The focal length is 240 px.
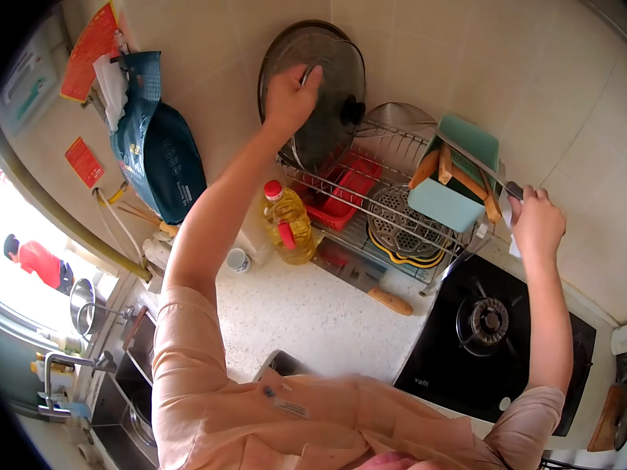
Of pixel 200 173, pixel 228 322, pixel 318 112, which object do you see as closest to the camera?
pixel 200 173

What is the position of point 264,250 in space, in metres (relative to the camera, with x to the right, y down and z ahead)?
(-0.138, 0.044, 0.667)

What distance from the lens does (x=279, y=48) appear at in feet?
0.975

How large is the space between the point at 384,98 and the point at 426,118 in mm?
156

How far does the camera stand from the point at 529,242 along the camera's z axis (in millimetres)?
209

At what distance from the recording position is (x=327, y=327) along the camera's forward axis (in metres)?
0.585

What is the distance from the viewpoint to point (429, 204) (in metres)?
0.380

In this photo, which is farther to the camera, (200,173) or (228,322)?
(228,322)

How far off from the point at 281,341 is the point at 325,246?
297 mm

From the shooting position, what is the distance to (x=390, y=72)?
1.450ft

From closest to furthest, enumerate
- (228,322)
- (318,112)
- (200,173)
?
(200,173)
(318,112)
(228,322)

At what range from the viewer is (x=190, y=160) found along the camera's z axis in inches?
12.09

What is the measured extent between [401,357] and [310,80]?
2.018 ft

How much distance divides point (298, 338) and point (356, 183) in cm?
41.8

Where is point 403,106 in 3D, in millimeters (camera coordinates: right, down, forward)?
(170, -254, 399)

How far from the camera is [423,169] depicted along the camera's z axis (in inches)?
10.74

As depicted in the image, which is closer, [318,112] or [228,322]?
[318,112]

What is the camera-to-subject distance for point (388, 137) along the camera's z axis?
51.2 centimetres

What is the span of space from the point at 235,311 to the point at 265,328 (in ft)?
0.351

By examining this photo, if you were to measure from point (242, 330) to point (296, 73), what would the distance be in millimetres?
610

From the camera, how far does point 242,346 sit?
1.914ft

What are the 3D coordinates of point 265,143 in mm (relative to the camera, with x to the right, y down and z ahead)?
(-57, -106, 260)
